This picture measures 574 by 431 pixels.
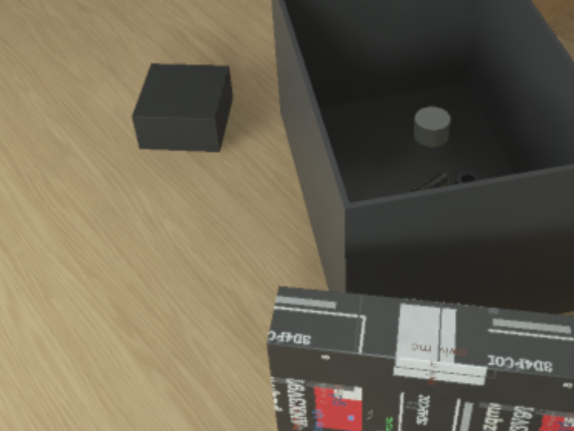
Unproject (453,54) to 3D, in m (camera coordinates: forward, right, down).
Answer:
(1.099, 0.216, -0.209)

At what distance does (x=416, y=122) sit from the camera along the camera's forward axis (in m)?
1.053

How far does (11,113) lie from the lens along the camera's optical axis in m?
1.156

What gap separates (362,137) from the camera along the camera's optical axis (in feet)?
3.547

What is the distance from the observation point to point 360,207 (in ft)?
2.337

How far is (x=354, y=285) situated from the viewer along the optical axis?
31.15 inches

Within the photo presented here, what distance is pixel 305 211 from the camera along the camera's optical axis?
100.7 cm

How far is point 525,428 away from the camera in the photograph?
0.679m

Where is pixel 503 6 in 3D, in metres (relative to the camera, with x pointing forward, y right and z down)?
(0.958, 0.246, -0.237)

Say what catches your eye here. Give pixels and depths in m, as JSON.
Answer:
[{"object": "box", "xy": [183, 108], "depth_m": 1.055}, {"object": "cap", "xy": [431, 126], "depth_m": 1.045}]

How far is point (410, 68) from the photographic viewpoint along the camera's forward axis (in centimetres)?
110.3

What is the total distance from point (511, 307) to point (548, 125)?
196 mm

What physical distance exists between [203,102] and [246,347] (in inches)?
13.10
